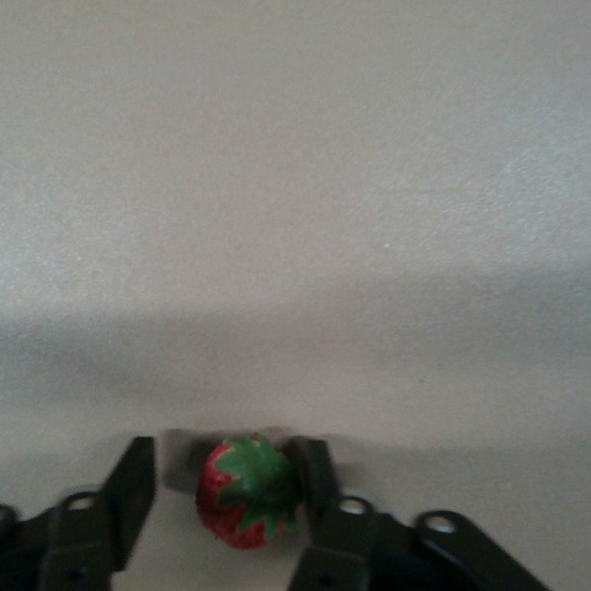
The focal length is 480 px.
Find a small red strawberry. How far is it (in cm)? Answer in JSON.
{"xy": [248, 498], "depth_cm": 13.1}
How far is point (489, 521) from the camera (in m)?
0.153
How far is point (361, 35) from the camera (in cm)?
15.0
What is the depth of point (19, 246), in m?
0.162
